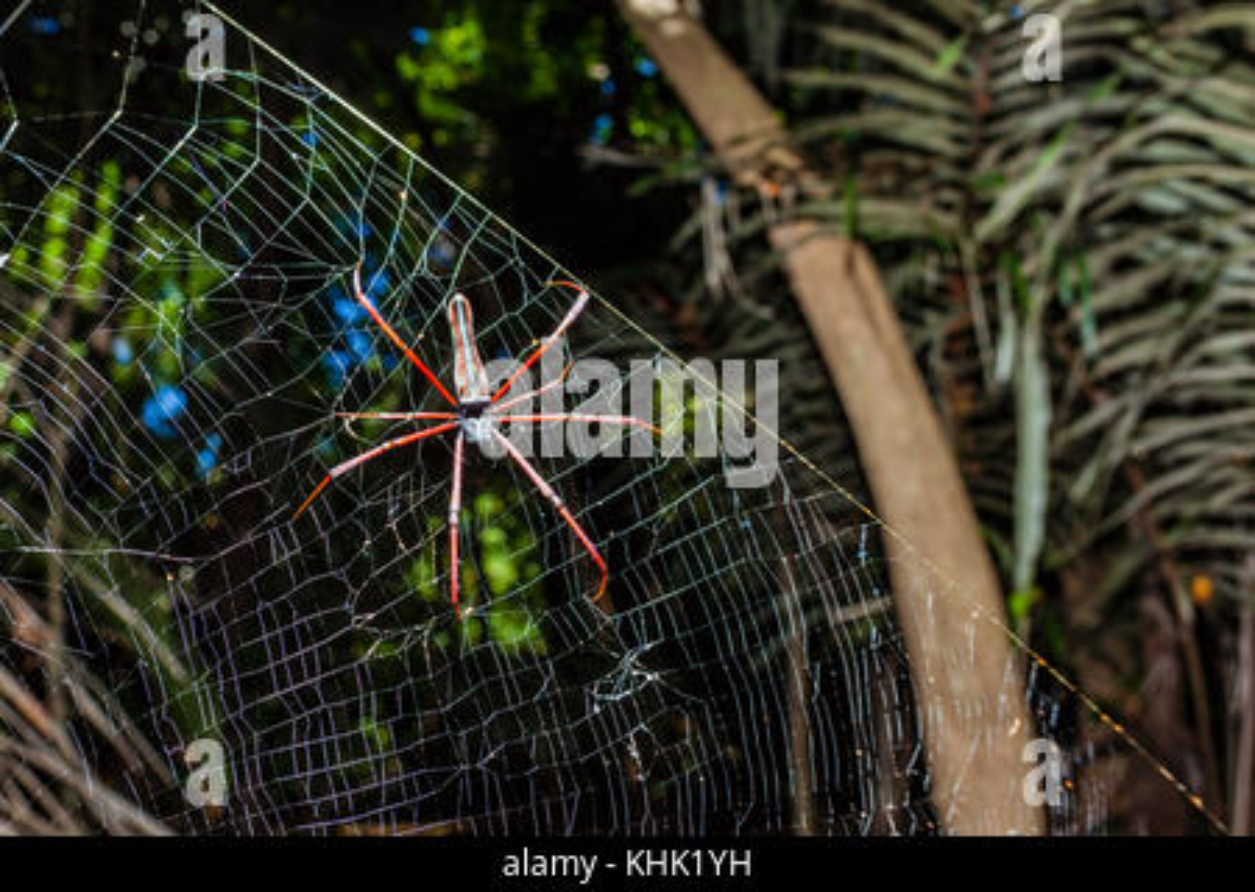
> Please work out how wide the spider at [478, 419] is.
about 8.3 centimetres
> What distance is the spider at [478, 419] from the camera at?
about 33.0 centimetres
